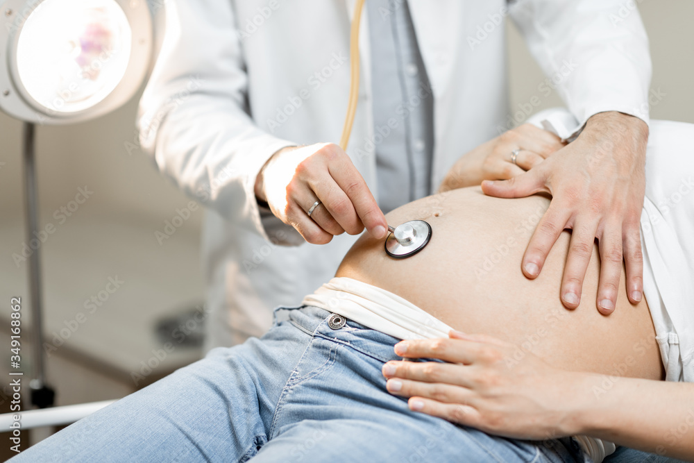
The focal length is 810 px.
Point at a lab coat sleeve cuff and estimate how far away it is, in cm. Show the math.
Location: (264, 212)
Edge pixels: (268, 135), (275, 243)
Apparent span = sqrt((275 - 268)^2 + (243 - 135)^2) = 108 px
Real span ≈ 12.4 cm
Depth = focal length * real span / apparent span = 810 * 12.4 / 108 = 93.0 cm
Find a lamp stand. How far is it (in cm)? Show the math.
Location: (35, 274)
Edge pixels: (26, 122), (41, 407)
Apparent span = sqrt((41 - 26)^2 + (407 - 122)^2) = 285 px
Real span ≈ 35.6 cm
Depth = focal length * real span / apparent span = 810 * 35.6 / 285 = 101.2 cm
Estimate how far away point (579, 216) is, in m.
0.80
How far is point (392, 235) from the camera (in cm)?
80.8
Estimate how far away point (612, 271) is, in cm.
76.7
